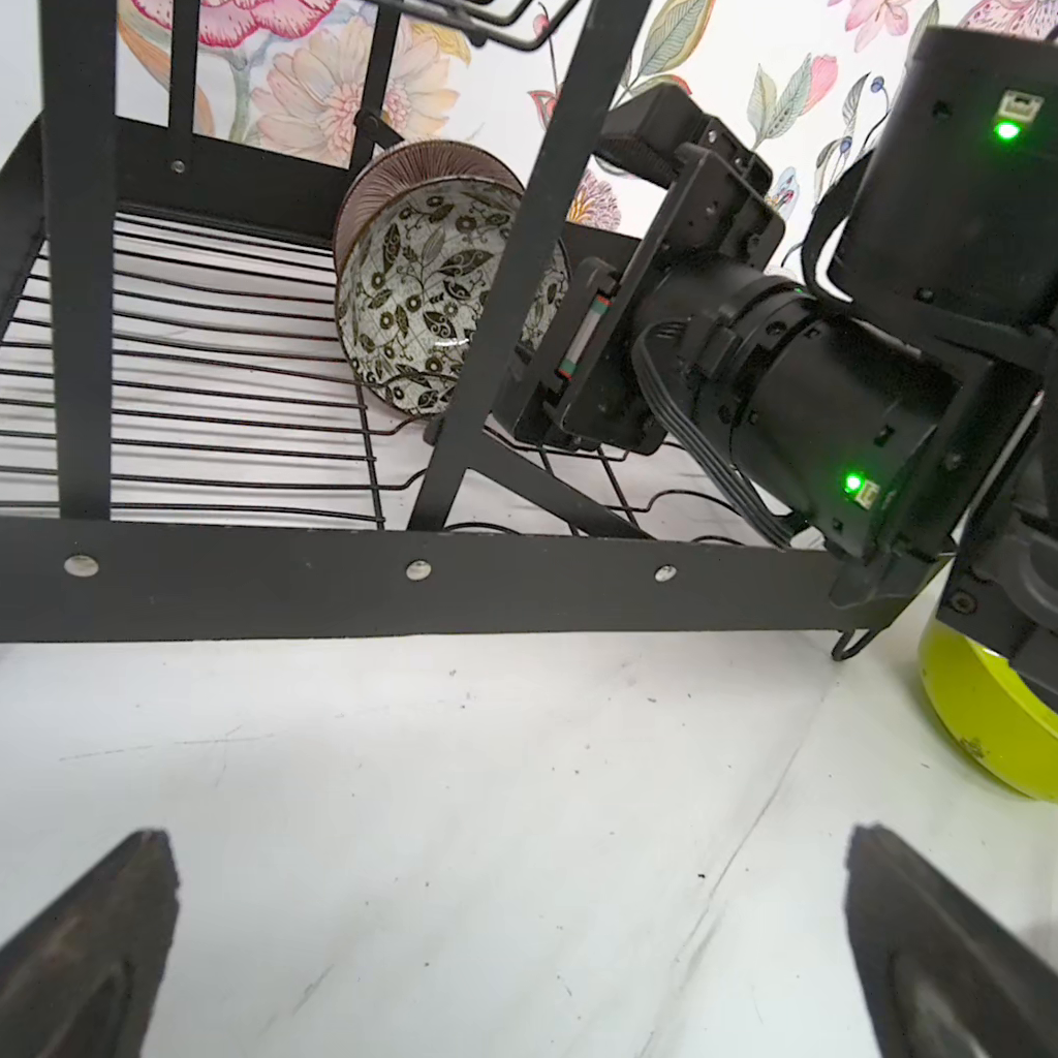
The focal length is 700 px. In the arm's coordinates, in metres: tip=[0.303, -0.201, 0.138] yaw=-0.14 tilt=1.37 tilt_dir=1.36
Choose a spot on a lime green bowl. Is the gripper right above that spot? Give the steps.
Lime green bowl: pixel (1034, 734)
Spot straight below the gripper: below the picture
Offset right in the picture: about 0.255 m
Offset up in the picture: about 0.118 m
Picture right, in the arm's axes = (cos(yaw), sin(yaw)) = (cos(-0.14), sin(-0.14)) = (0.990, -0.140)
Picture up, in the arm's axes = (-sin(yaw), cos(yaw)) = (0.140, 0.990)
Move = offset right * picture right + offset up * picture up = 0.255 * (0.990, -0.140) + 0.118 * (0.140, 0.990) = (0.269, 0.081) m
Target = tip + move = (0.303, -0.201) + (0.269, 0.081) = (0.572, -0.120) m
Distance to move = sqrt(0.269^2 + 0.081^2) = 0.281 m
Lined up (within 0.02 m)? 0.281 >= 0.02, so no
